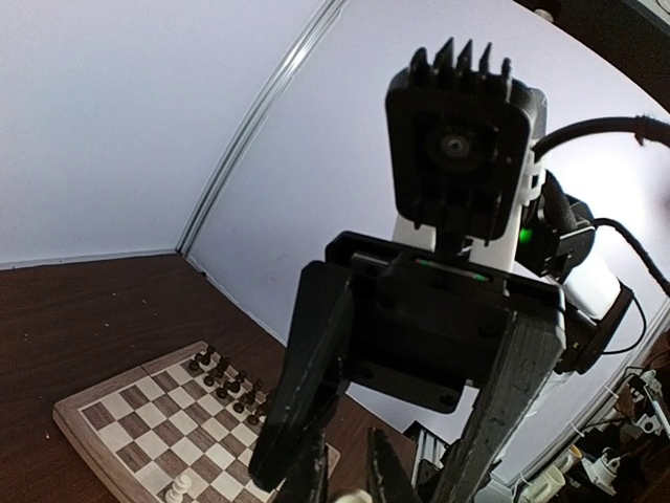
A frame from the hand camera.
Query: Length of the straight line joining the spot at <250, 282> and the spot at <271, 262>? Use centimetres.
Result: 7.4 cm
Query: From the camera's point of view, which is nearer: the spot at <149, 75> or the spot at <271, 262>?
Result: the spot at <149, 75>
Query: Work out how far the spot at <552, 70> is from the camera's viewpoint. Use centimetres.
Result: 58.6 cm
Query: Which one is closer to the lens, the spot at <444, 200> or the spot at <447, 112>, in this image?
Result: the spot at <447, 112>
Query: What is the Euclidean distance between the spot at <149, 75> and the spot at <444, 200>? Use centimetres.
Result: 59.2 cm
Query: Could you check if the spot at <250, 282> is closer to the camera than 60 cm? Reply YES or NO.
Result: NO
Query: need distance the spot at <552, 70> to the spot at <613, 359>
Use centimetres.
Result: 63.4 cm
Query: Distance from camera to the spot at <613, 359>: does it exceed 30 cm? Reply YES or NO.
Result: YES
